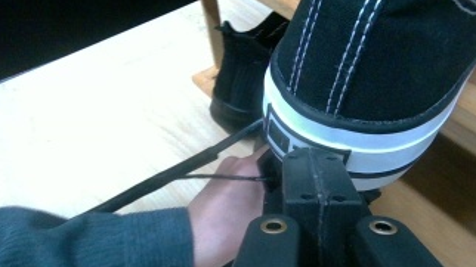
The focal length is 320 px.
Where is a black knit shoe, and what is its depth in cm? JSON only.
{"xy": [249, 46], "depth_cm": 30.5}
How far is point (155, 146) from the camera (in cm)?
38.6
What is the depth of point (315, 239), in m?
0.08
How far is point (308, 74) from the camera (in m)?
0.15
